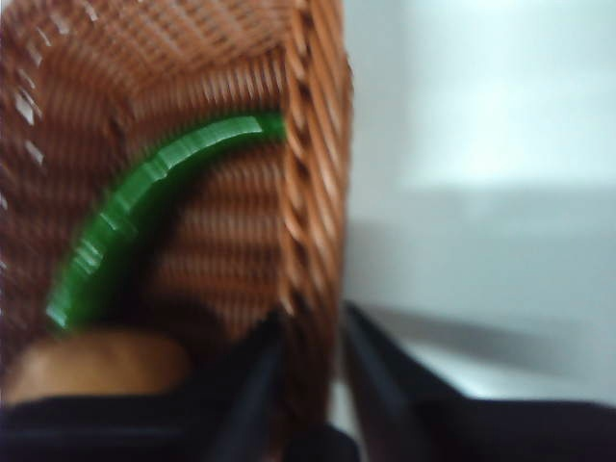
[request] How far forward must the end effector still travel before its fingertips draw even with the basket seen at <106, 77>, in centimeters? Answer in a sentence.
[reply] The approach-axis offset between the TCP and the basket seen at <106, 77> is 12 cm.
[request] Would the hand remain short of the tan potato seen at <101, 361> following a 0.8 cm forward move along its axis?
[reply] yes
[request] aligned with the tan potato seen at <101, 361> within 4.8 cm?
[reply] no
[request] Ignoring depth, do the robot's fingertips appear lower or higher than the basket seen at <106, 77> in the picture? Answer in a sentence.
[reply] In the picture, the robot's fingertips appear lower than the basket seen at <106, 77>.
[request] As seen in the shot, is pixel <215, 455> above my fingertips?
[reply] No.
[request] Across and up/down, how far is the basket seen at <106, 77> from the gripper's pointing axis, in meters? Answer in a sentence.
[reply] The sideways and vertical offset from the gripper's axis to the basket seen at <106, 77> is 0.10 m left and 0.06 m up.
